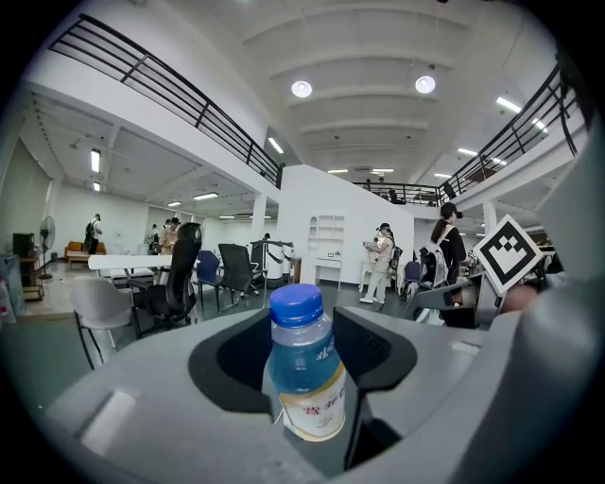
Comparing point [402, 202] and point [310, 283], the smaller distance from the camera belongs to point [310, 283].
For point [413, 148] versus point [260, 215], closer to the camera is point [260, 215].
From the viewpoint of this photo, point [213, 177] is 11 ft away.
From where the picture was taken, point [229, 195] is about 15 ft away.
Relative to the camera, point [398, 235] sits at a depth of 11 ft.
